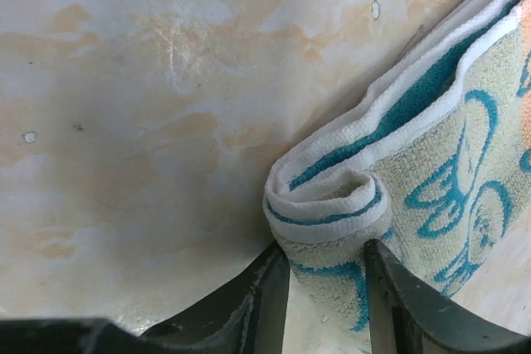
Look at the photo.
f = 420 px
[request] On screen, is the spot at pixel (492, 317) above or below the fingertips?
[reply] The spot at pixel (492, 317) appears below the fingertips in the camera image.
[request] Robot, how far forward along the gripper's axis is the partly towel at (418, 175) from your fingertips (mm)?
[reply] Around 21 millimeters to go.
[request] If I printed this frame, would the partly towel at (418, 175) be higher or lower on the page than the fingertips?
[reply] The partly towel at (418, 175) is higher in the frame.
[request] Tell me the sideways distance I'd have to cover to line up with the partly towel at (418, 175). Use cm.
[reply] Looks like 3.4 centimeters to the right.
